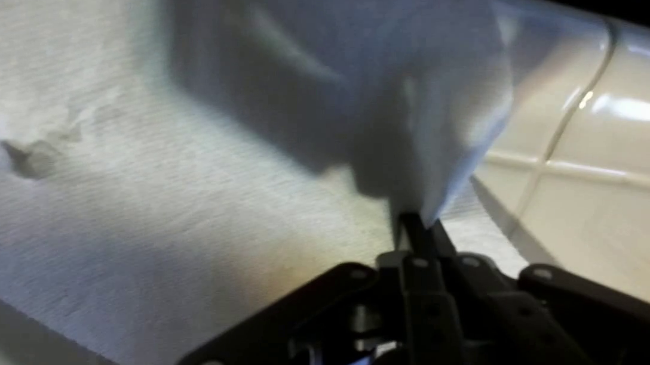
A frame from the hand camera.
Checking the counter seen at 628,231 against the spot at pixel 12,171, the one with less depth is the spot at pixel 12,171.
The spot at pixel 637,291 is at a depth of 0.21 m.
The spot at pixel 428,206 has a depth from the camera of 0.16 m.
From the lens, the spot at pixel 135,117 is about 0.14 m away.
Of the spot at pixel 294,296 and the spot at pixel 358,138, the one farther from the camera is the spot at pixel 358,138.
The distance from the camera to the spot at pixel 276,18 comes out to 0.13 m.
